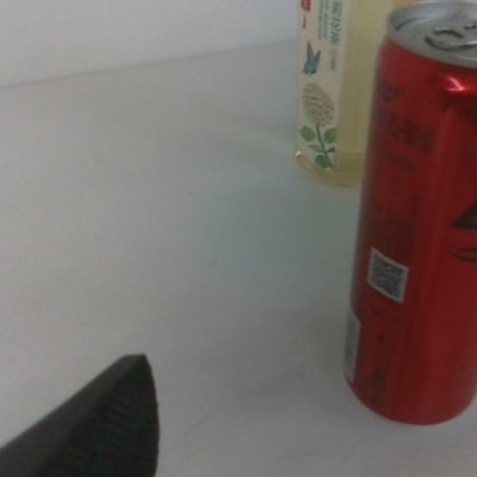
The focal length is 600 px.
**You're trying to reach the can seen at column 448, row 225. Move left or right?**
Right, as far as I can tell.

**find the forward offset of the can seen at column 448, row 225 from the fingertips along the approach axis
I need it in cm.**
Something like 6 centimeters.

